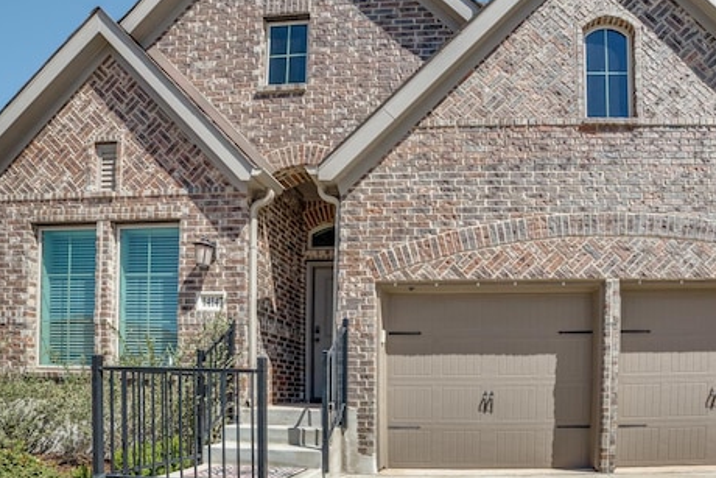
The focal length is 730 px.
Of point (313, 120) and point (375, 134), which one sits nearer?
point (375, 134)

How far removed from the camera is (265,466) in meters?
6.32

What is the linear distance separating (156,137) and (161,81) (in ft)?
2.43

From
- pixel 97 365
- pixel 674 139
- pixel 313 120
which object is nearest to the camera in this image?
pixel 97 365

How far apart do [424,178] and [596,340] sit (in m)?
2.83

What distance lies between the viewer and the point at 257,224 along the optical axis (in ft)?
31.6

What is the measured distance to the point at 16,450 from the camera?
7764mm

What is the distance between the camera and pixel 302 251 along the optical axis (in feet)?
37.8

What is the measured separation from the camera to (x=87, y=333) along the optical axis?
986cm

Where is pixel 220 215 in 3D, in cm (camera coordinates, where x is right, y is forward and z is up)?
(-175, 941, 30)

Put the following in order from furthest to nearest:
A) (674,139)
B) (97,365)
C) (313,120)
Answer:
(313,120) → (674,139) → (97,365)

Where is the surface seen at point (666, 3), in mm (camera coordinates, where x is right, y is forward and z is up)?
(3788, 8763, 2883)

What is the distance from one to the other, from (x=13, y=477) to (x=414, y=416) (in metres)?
4.33

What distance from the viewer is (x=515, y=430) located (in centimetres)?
878

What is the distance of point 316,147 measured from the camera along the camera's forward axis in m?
10.9

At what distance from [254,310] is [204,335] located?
688 mm

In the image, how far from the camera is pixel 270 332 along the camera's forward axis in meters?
10.1

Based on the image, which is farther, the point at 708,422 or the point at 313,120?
the point at 313,120

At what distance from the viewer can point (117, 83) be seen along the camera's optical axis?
32.1 feet

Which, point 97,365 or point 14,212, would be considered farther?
point 14,212

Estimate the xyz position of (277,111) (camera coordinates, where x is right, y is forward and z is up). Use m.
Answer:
(-1.20, 11.06, 1.92)

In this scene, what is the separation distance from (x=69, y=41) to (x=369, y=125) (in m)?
4.15

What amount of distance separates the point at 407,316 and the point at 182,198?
10.7ft
